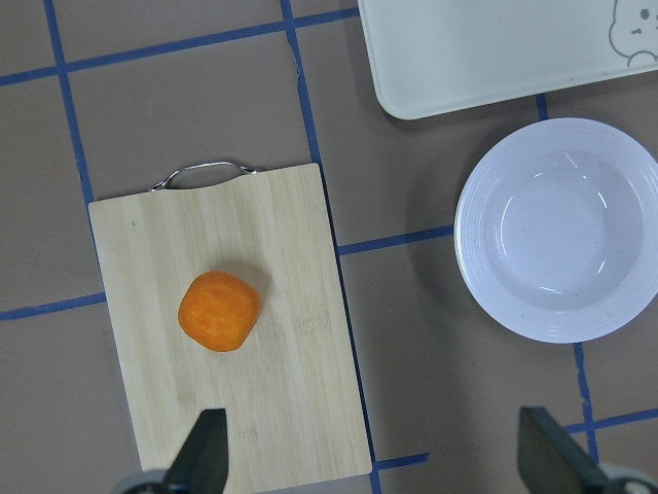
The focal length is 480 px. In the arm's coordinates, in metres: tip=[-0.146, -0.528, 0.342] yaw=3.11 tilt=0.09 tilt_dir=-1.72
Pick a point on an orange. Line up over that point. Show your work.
Orange: pixel (220, 306)
Going straight down, the gripper lands at: (343, 296)
Error right in the image ≈ -0.113 m
Error up in the image ≈ 0.002 m
Image right, in the arm's axes = (cos(yaw), sin(yaw)) = (cos(3.11), sin(3.11)) = (-1.000, 0.032)
Image up, in the arm's axes = (-sin(yaw), cos(yaw)) = (-0.032, -1.000)
Move = error right * image right + error up * image up = -0.113 * (-1.000, 0.032) + 0.002 * (-0.032, -1.000) = (0.113, -0.006) m
Target = tip + move = (-0.146, -0.528) + (0.113, -0.006) = (-0.033, -0.534) m
Length of the move = sqrt(0.113^2 + (-0.006)^2) = 0.113 m
Lined up already (within 0.02 m)? 0.113 >= 0.02, so no
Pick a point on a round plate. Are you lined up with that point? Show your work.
Round plate: pixel (556, 221)
Going straight down, the gripper lands at: (343, 296)
Error right in the image ≈ 0.225 m
Error up in the image ≈ 0.073 m
Image right, in the arm's axes = (cos(yaw), sin(yaw)) = (cos(3.11), sin(3.11)) = (-1.000, 0.032)
Image up, in the arm's axes = (-sin(yaw), cos(yaw)) = (-0.032, -1.000)
Move = error right * image right + error up * image up = 0.225 * (-1.000, 0.032) + 0.073 * (-0.032, -1.000) = (-0.227, -0.066) m
Target = tip + move = (-0.146, -0.528) + (-0.227, -0.066) = (-0.373, -0.594) m
Length of the move = sqrt((-0.227)^2 + (-0.066)^2) = 0.236 m
Lined up (within 0.02 m)? 0.236 >= 0.02, so no
